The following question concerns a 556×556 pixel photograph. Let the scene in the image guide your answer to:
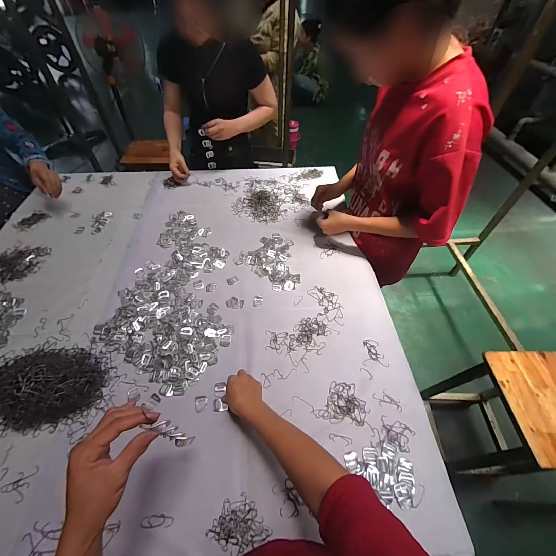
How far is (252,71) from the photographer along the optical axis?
3.773 feet

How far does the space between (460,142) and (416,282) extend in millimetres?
1557

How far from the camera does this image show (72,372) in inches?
22.18

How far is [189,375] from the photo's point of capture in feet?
2.06

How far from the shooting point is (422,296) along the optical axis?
6.004ft

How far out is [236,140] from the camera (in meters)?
1.25

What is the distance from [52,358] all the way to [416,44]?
983 mm

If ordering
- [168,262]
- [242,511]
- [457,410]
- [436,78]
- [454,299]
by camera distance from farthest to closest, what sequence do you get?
[454,299], [457,410], [168,262], [436,78], [242,511]

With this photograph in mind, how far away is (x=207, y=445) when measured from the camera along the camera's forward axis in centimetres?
54.9

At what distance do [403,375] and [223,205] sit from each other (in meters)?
0.83

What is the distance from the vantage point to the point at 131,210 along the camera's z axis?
3.362ft

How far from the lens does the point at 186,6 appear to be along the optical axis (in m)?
0.80

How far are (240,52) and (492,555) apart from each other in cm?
232.7

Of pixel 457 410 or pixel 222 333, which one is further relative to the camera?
pixel 457 410

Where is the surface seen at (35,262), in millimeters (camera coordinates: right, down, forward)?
(-780, -50, 870)

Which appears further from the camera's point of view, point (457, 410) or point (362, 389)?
point (457, 410)

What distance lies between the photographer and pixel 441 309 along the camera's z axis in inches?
70.09

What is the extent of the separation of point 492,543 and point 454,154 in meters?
1.61

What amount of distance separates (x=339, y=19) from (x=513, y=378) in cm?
106.0

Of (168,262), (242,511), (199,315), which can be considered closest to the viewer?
(242,511)

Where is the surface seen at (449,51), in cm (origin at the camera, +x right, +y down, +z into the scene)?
(35.5, -46.7, 55.8)

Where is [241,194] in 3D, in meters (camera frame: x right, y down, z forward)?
(-0.147, -0.335, 1.088)

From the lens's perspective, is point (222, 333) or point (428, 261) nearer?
point (222, 333)
